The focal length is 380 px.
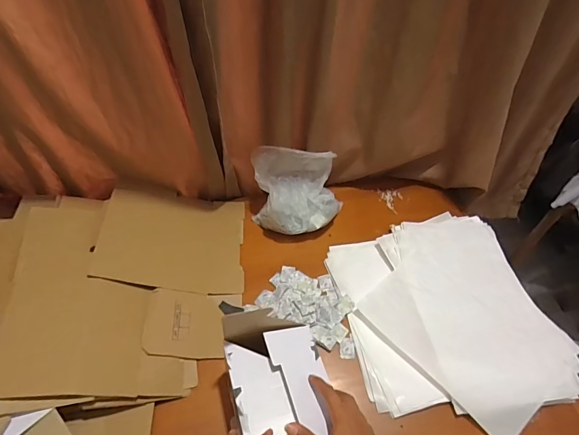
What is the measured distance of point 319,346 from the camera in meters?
0.745

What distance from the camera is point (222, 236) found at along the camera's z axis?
0.906 metres

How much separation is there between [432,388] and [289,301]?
12.30 inches

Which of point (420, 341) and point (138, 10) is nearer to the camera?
point (138, 10)

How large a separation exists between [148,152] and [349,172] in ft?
1.602

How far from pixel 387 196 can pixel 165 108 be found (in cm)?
60.2

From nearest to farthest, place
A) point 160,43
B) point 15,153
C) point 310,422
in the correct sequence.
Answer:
point 310,422, point 160,43, point 15,153

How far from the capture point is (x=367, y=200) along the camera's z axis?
1019 mm

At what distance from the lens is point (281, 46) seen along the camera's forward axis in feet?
2.207

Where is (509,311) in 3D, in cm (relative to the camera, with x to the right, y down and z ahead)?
(45.8, 19.6, 79.0)

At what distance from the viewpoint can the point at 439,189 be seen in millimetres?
1022

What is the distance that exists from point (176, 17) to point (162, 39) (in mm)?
73

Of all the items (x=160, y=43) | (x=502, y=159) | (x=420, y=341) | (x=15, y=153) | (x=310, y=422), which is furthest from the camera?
(x=502, y=159)

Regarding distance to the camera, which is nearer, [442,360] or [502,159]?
[442,360]

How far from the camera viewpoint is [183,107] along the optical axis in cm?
74.7

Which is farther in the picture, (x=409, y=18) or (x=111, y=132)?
(x=111, y=132)

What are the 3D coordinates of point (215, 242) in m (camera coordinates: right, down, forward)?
(-0.175, 0.060, 0.890)

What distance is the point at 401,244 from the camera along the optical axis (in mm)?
874

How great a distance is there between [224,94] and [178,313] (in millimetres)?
451

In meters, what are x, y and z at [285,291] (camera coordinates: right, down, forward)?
(-0.008, 0.159, 0.815)

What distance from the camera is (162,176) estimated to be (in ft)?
2.954

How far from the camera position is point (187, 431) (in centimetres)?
67.0

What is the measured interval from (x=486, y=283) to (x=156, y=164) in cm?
77.7
